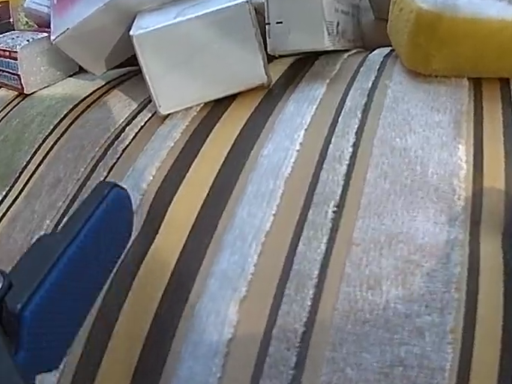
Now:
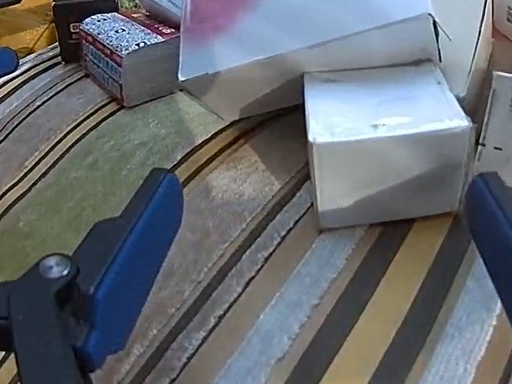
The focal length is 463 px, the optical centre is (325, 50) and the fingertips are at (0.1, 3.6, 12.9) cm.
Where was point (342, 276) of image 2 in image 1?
[178, 143]
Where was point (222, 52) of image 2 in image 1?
[78, 12]
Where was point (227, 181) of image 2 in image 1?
[99, 113]
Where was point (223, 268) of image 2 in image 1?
[94, 164]
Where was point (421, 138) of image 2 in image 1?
[210, 17]
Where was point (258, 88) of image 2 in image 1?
[111, 34]
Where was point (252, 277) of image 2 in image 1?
[114, 163]
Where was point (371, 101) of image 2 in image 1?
[179, 9]
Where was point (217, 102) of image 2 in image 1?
[84, 56]
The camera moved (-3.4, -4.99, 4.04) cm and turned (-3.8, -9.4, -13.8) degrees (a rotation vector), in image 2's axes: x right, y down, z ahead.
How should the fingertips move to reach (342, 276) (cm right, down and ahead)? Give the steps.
In image 1: (178, 143)
Lens distortion: too large to triangulate
Depth by eye ≈ 11.4 cm
Right of the camera ≈ 0.5 cm
Down from the camera ≈ 6.1 cm
From the fingertips = (right, down, depth) - fingertips = (0.5, 6.1, 11.4) - (0.1, 3.6, 12.9) = (0.4, 2.5, -1.5) cm
Is that point where the fingertips would close? no
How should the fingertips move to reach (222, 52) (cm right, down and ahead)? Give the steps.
In image 1: (78, 12)
Lens distortion: too large to triangulate
Depth by eye ≈ 15.1 cm
Right of the camera = (x - centre x) · depth / focal length = (222 - 325) · 15.1 / 463 = -3.4 cm
Down from the camera = (y - centre y) · depth / focal length = (52 - 50) · 15.1 / 463 = 0.1 cm
From the fingertips = (right, down, depth) - fingertips = (-3.4, 0.1, 15.1) - (0.1, 3.6, 12.9) = (-3.5, -3.5, 2.2) cm
Is that point where the fingertips would close? no
